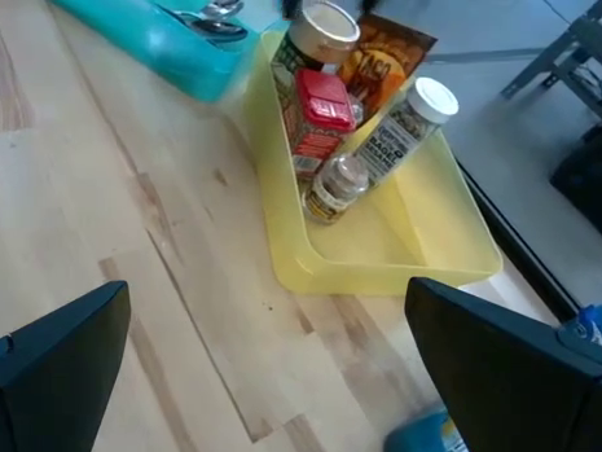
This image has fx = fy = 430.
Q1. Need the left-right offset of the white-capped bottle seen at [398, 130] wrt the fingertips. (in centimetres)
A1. Estimate: 13.3 centimetres to the right.

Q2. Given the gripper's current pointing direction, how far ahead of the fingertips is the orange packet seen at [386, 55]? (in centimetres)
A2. 34.4 centimetres in the pointing direction.

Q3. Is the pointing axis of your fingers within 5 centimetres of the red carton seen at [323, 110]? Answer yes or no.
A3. no

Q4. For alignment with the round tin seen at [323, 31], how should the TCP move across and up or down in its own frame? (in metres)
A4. To center the round tin seen at [323, 31] on the tool axis, the gripper moves 0.056 metres to the right and 0.087 metres up.

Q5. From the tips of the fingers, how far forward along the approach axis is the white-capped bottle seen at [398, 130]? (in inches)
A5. Roughly 11.8 inches ahead of the tips.

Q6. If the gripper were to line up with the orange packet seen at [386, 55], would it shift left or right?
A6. Right, as far as I can tell.

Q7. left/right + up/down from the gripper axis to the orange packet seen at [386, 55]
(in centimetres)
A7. Move the gripper 12.9 centimetres to the right and 7.1 centimetres up.

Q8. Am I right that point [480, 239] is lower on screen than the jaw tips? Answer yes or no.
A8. No.

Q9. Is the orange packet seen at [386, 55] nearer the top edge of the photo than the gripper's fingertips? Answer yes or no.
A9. Yes.

